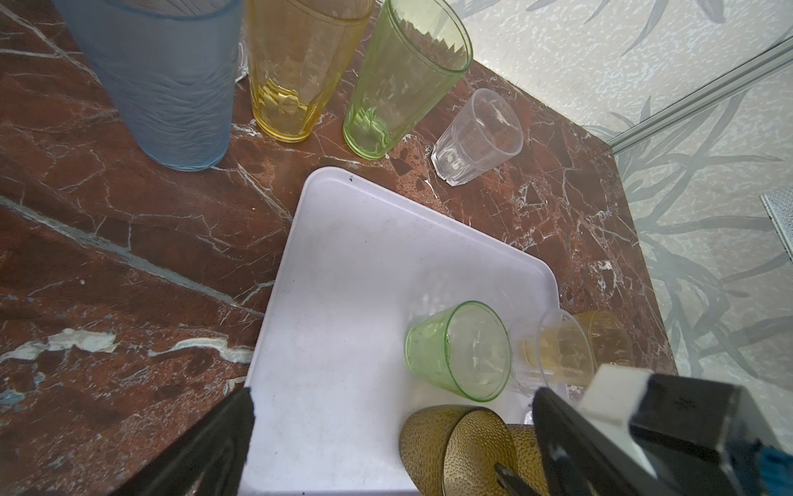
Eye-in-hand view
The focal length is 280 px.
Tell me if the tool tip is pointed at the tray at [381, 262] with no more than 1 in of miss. No
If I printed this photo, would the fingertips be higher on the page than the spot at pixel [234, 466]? Yes
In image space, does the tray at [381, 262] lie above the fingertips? Yes
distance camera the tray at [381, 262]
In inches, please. 11.7
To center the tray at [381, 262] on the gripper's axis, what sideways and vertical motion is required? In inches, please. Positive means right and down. (-0.6, 2.4)
